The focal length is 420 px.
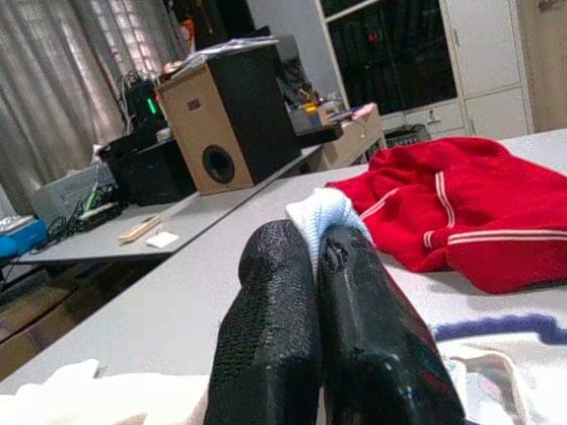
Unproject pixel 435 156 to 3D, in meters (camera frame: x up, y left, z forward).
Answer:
(0.077, -0.211, 0.573)

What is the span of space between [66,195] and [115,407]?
1.201 metres

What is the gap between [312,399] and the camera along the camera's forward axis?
62mm

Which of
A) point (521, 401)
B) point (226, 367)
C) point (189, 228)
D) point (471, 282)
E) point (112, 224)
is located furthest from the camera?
point (112, 224)

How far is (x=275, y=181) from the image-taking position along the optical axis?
1049 millimetres

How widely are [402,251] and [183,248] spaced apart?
48.6cm

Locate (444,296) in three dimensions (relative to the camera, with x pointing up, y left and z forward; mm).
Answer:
(-81, -154, 393)

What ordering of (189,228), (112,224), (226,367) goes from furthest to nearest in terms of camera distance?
(112,224) > (189,228) > (226,367)

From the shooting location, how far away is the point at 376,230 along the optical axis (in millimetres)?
523

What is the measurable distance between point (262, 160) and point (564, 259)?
821 millimetres

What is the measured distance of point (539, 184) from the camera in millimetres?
455

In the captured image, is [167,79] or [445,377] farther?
[167,79]

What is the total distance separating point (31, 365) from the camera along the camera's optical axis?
0.561 metres

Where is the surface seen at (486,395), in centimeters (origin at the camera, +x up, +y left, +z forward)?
(-11.7, -13.0, 26.3)

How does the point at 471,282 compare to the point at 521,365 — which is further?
the point at 471,282

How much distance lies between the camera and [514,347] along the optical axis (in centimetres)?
29.9

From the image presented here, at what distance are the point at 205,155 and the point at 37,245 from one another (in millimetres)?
635

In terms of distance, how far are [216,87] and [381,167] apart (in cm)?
48.3

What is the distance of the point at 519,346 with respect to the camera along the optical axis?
0.299m

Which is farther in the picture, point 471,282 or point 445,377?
point 471,282

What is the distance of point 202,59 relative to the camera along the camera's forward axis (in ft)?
3.284

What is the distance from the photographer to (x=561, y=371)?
10.40 inches

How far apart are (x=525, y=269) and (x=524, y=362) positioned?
0.102 meters
